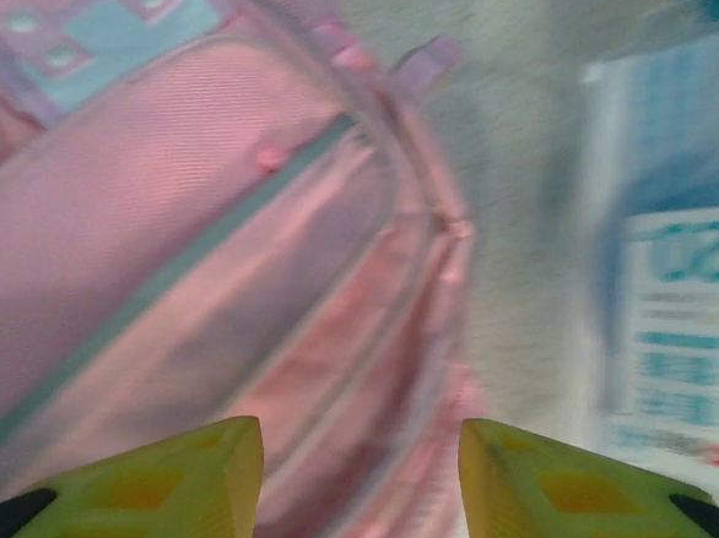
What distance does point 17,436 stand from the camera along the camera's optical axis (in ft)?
0.575

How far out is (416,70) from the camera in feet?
1.214

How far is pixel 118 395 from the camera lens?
184 mm

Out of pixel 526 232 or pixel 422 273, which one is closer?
pixel 422 273

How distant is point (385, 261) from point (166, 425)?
0.381 feet

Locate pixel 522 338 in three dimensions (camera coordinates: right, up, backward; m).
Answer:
(0.105, -0.045, -0.308)

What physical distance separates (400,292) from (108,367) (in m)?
0.125

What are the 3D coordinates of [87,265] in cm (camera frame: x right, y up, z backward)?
(-11.4, 0.2, -19.7)

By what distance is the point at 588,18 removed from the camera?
0.431 metres

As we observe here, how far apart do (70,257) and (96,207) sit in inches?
0.95

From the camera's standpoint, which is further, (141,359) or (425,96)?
(425,96)

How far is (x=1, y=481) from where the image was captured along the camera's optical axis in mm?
171

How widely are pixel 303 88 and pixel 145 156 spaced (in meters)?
0.084

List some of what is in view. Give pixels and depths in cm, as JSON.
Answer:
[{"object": "backpack", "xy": [206, 245], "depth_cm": 20.4}]

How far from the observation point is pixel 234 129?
0.226 meters

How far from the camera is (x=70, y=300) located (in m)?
0.193

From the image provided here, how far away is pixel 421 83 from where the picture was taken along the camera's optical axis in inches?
14.44

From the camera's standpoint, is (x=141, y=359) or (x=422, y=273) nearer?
(x=141, y=359)
